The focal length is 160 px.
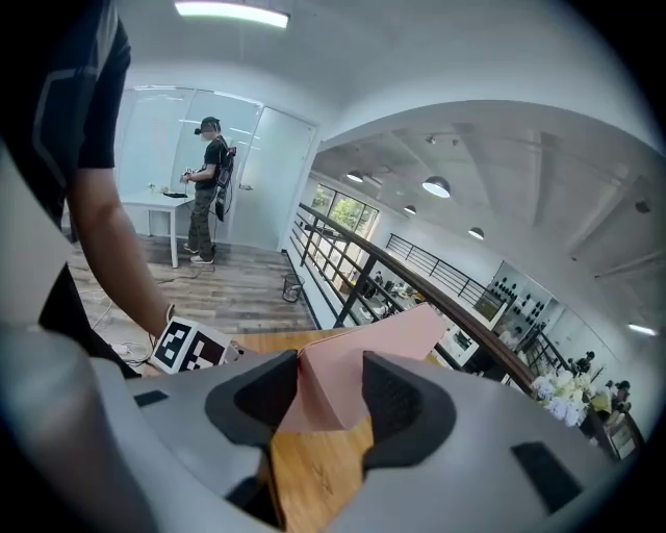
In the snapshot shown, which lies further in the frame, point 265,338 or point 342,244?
point 342,244

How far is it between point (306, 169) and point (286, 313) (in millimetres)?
2289

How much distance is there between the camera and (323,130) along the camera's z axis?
203.6 centimetres

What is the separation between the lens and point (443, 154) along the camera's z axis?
276.5cm

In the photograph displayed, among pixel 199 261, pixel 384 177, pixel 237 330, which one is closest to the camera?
pixel 237 330

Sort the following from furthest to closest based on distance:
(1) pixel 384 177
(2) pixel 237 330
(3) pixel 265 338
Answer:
1. (1) pixel 384 177
2. (2) pixel 237 330
3. (3) pixel 265 338

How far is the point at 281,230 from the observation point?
2.803 m

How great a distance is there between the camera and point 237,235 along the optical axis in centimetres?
248.3

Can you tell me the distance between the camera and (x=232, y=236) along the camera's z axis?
244.2 cm

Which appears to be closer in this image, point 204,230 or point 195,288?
point 195,288

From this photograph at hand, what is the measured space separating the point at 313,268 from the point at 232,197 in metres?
1.736

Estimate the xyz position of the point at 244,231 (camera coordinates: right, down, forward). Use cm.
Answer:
(-155.1, -74.6, 249.5)

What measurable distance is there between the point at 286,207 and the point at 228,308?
1982 mm

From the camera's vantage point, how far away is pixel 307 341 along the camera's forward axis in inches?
18.90

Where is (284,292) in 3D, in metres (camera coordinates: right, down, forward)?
(-0.554, 0.208, 1.768)

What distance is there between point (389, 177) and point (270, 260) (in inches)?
214.44

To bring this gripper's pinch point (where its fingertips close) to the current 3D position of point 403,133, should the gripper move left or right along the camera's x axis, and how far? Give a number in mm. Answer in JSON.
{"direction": "right", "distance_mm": 1631}

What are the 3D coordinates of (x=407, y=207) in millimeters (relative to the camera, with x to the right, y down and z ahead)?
(3096, -2750, 5860)

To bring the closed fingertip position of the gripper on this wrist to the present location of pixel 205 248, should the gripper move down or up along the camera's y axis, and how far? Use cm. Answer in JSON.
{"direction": "up", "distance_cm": 38.2}

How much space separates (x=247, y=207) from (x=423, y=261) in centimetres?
691.9

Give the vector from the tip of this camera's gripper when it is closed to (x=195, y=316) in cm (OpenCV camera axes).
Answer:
(-120.5, 32.5, 99.4)

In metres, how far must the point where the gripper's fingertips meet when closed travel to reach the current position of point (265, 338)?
0.402

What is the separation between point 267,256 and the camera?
2598 millimetres

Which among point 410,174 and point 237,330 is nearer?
point 237,330

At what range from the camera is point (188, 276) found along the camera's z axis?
1.439 metres

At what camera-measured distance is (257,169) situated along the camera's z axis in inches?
81.04

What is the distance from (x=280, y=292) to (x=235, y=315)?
26.07 inches
